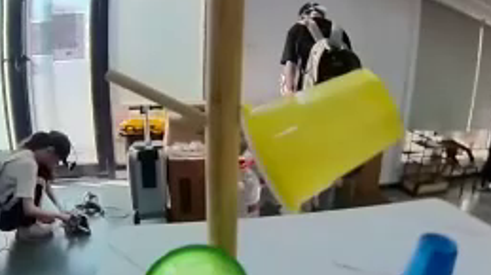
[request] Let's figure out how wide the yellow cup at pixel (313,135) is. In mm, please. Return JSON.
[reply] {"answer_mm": 51}
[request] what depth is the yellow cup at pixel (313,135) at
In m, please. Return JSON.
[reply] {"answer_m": 0.148}
